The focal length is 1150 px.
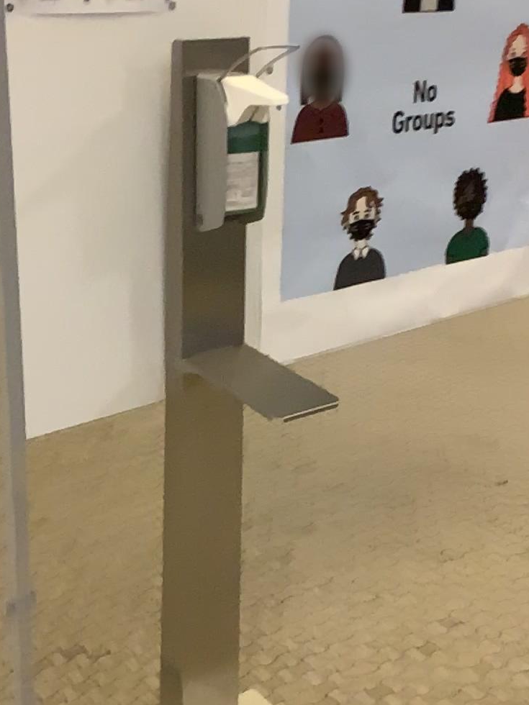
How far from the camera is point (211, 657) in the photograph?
2.12m

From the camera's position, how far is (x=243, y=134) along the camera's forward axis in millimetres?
1745

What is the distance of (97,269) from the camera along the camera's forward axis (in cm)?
180

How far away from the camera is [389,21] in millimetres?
2077

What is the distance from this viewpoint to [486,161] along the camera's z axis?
2.37m

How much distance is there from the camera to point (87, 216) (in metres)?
1.76

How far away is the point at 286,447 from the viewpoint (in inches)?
138

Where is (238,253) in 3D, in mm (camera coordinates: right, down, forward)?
(-45, -170, 1958)

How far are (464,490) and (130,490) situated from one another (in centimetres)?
95

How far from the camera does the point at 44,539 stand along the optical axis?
9.75ft

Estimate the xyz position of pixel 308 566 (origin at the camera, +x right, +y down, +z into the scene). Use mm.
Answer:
(109, 534, 2893)

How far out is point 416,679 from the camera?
2461mm

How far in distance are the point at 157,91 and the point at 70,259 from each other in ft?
0.97

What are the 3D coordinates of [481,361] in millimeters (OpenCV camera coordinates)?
(794, 32, 4234)
